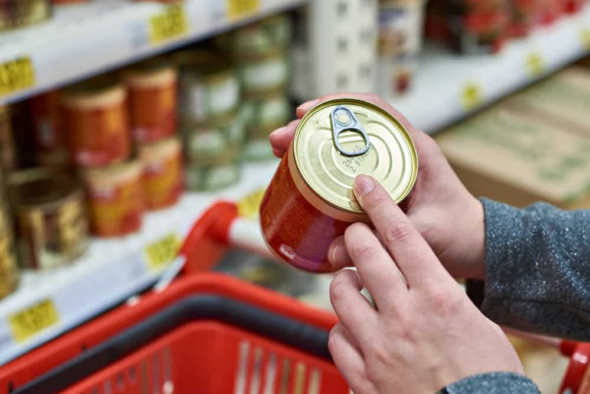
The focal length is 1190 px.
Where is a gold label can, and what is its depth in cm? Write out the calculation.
Location: (331, 178)
Edge pixels: (273, 252), (386, 111)
Apparent size = sqrt((386 - 273)**2 + (252 - 111)**2) = 181 px
Actual size ~ 11.4 cm
Depth = focal length * actual size / apparent size = 1190 * 11.4 / 181 = 75.0 cm
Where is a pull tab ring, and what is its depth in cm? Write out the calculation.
Location: (347, 124)
Edge pixels: (336, 107), (360, 155)
Apparent size = sqrt((360 - 336)**2 + (155 - 107)**2) = 54 px
Actual size ~ 3.4 cm
Depth = focal length * actual size / apparent size = 1190 * 3.4 / 54 = 74.9 cm
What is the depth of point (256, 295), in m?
0.89
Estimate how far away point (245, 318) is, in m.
0.89
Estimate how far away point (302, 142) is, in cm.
74.7
